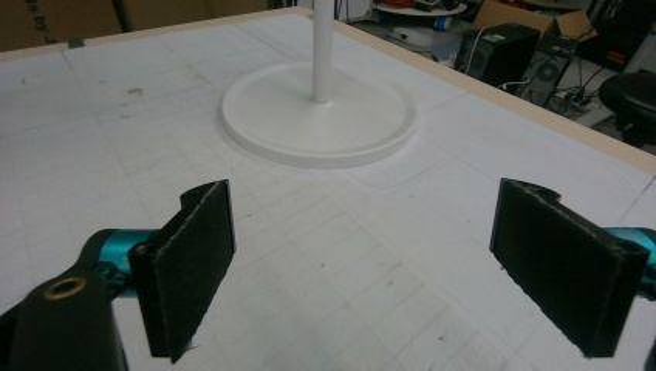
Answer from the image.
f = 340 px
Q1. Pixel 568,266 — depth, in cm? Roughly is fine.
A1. Somewhere near 7 centimeters.

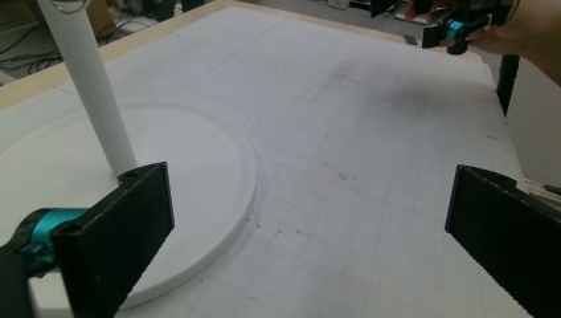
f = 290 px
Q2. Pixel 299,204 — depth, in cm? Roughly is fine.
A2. Somewhere near 23 centimeters.

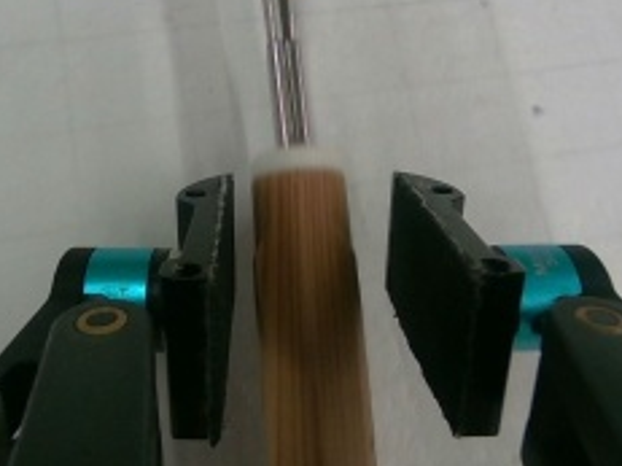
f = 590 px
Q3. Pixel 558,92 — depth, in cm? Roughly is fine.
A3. Somewhere near 14 centimeters.

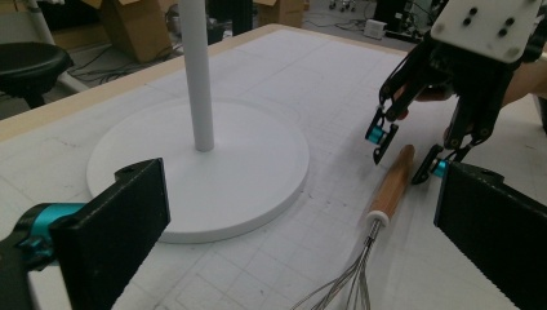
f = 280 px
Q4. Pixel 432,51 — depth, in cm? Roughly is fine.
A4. Somewhere near 24 centimeters.

